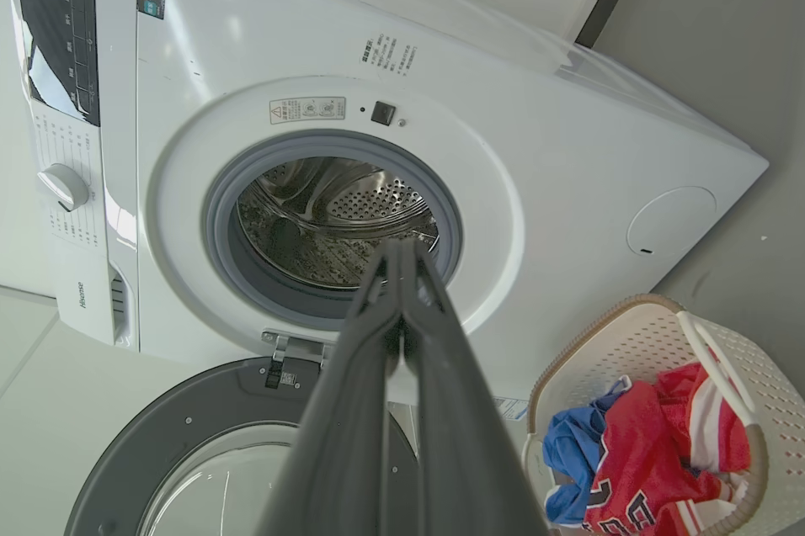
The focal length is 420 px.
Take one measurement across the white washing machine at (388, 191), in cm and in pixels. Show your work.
Actual size ≈ 86.5 cm
Edges: (49, 231), (750, 149)
Size in pixels = √((750 − 49)² + (231 − 149)²) = 706 px
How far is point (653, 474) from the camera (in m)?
0.45
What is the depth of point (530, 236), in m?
0.53
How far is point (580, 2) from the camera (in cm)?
89.7
